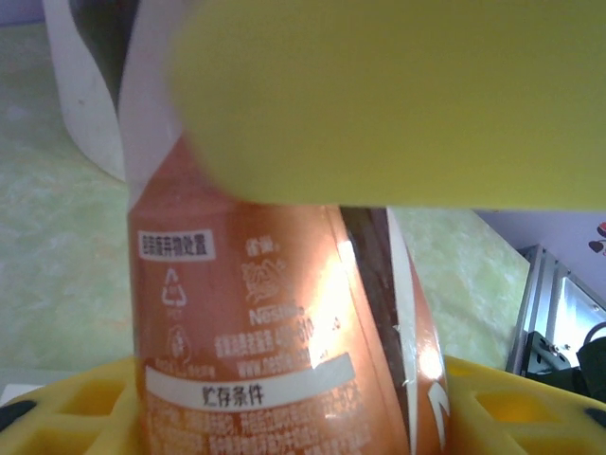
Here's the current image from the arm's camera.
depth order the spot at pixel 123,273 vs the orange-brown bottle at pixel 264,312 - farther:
The spot at pixel 123,273
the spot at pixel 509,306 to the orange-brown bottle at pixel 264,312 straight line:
23.3 inches
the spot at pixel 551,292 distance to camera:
24.2 inches
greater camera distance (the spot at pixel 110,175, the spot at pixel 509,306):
The spot at pixel 509,306
